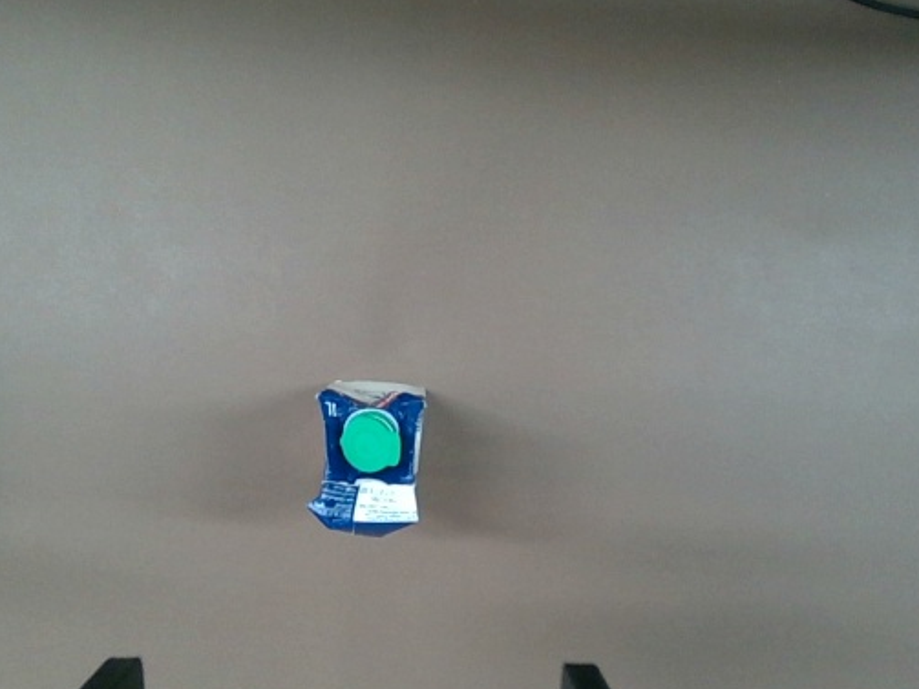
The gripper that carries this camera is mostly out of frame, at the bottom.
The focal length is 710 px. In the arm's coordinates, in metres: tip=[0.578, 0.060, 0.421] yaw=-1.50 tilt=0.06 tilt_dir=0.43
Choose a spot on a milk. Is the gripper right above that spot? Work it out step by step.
Milk: pixel (366, 463)
Going straight down, the gripper lands at: (392, 507)
Error right in the picture: about -0.014 m
Error up in the picture: about 0.025 m
Picture right, in the arm's axes = (cos(yaw), sin(yaw)) = (cos(-1.50), sin(-1.50)) = (0.071, -0.997)
Picture up, in the arm's axes = (-sin(yaw), cos(yaw)) = (0.997, 0.071)
Move = error right * picture right + error up * picture up = -0.014 * (0.071, -0.997) + 0.025 * (0.997, 0.071) = (0.024, 0.016) m
Goal = tip + move = (0.578, 0.060) + (0.024, 0.016) = (0.602, 0.076) m
Distance to move = sqrt(0.024^2 + 0.016^2) = 0.029 m
Lined up (within 0.02 m)? 0.029 >= 0.02, so no
